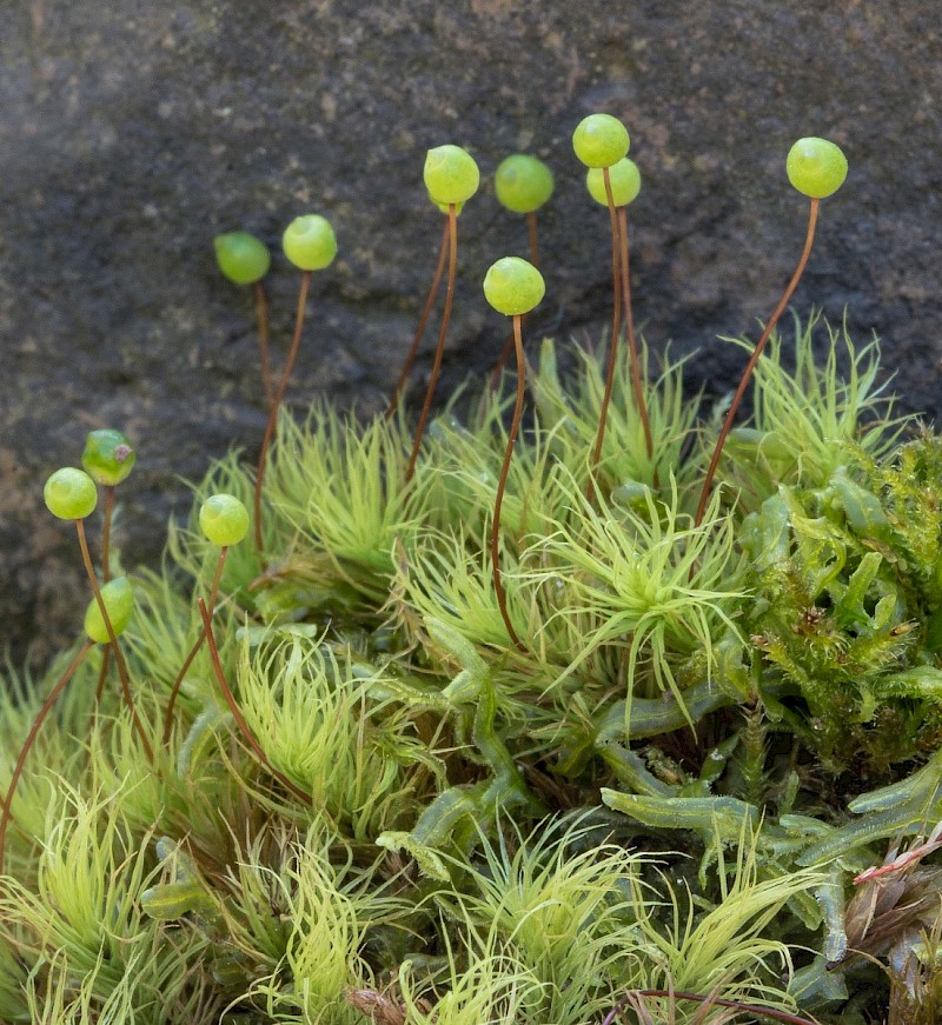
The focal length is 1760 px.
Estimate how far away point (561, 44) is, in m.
0.06
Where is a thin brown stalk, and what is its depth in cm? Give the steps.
Pixel: (503, 484)
Edges: (515, 644), (517, 314)
Apparent size = √((517 − 515)² + (644 − 314)²) = 330 px
Actual size ≈ 1.0 cm
Distance from the camera = focal length × actual size / apparent size = 1760 × 1.0 / 330 = 5.3 cm
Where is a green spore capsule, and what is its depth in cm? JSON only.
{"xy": [816, 167], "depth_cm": 5.2}
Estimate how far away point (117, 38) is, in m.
0.07
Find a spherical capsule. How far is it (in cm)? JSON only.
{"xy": [113, 607], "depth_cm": 5.6}
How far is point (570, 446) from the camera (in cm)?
5.9
